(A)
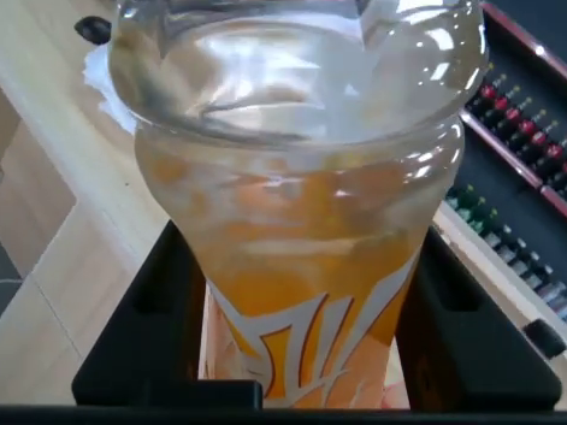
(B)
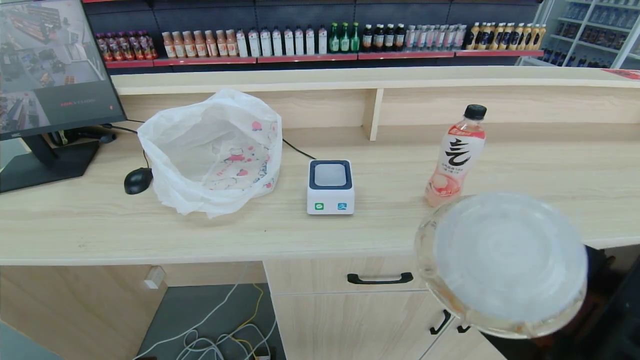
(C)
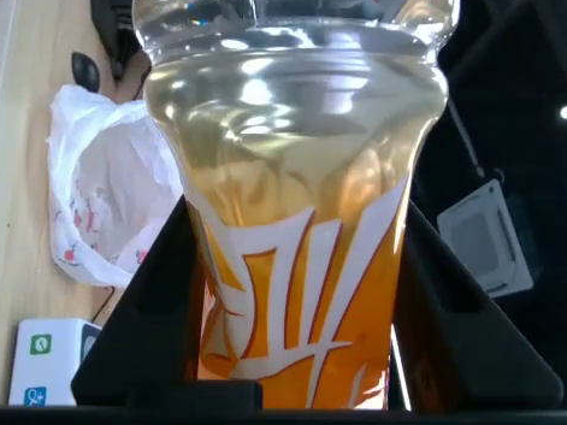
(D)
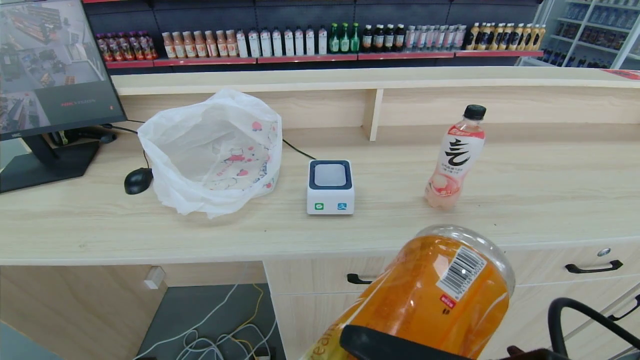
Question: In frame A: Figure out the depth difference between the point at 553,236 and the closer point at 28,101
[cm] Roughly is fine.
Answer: 160 centimetres farther.

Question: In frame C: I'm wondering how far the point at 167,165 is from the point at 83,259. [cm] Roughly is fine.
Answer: Estimated: 26 centimetres.

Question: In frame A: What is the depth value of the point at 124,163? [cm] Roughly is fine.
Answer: Looks like 44 centimetres.

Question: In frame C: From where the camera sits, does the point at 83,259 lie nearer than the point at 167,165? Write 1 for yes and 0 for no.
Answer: 1

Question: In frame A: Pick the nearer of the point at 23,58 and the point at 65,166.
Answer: The nearer one is the point at 65,166.

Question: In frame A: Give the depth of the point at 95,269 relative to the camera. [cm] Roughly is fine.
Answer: 38 centimetres, roughly.

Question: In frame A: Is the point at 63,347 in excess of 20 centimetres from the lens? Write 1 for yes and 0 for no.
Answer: 1

